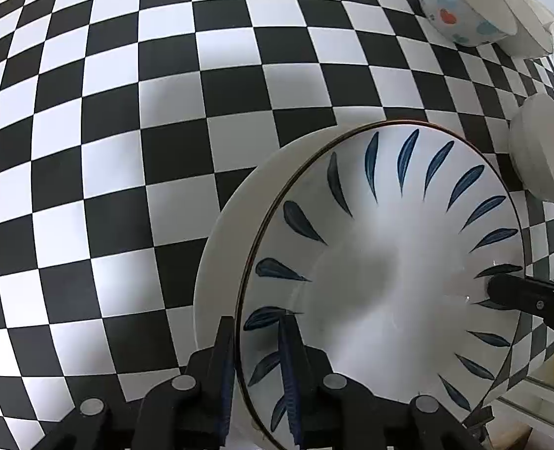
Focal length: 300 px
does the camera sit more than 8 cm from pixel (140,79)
yes

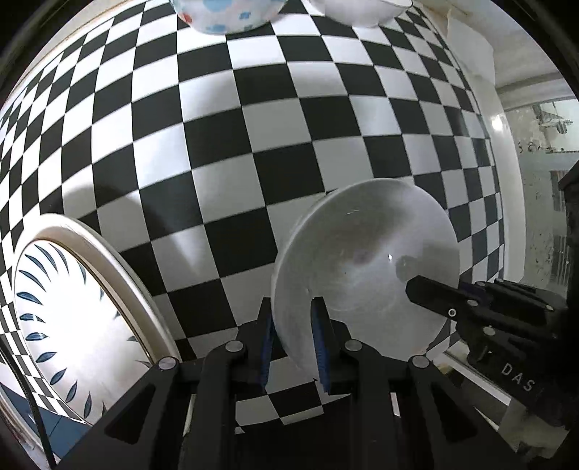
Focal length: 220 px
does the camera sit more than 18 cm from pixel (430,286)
no

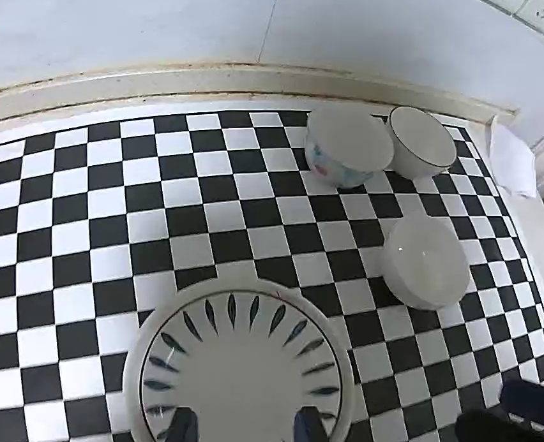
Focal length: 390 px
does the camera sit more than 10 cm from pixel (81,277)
yes

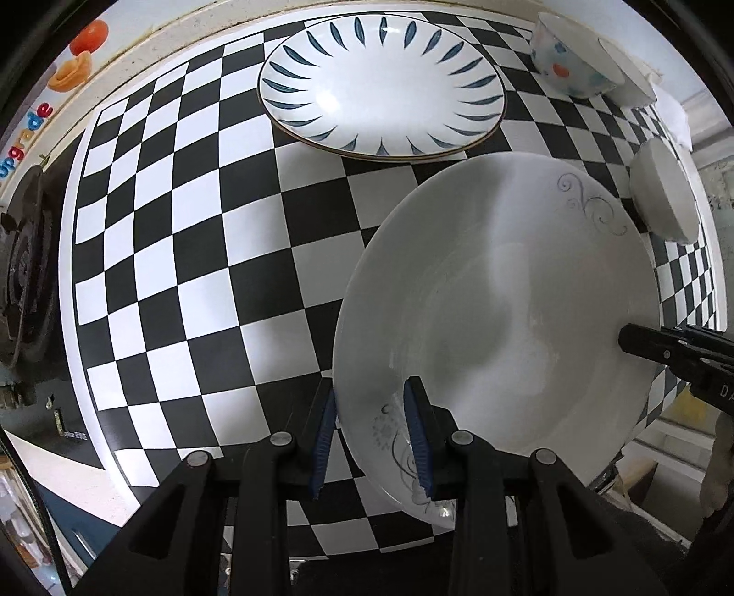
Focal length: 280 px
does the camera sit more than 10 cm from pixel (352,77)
yes

